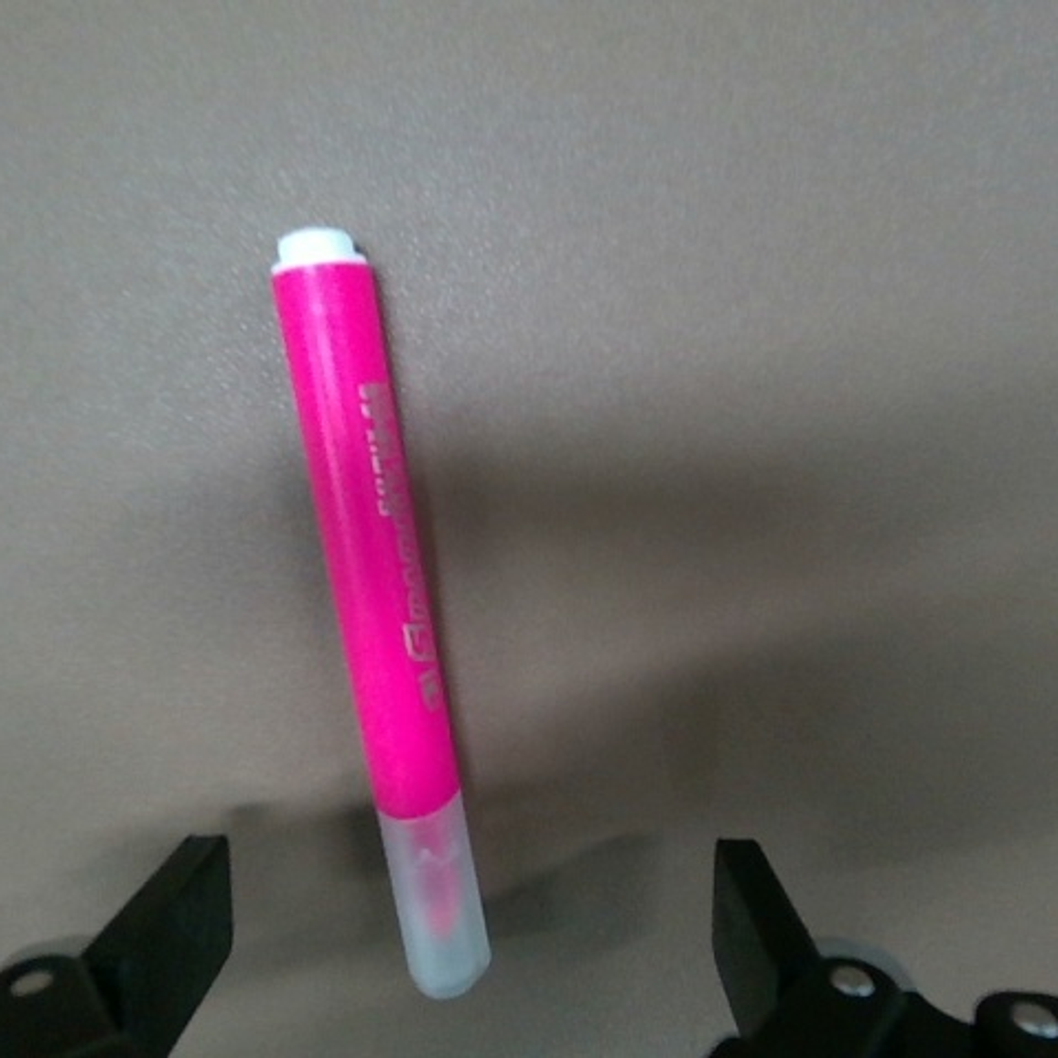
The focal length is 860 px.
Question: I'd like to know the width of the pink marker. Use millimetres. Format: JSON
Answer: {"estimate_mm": 15}

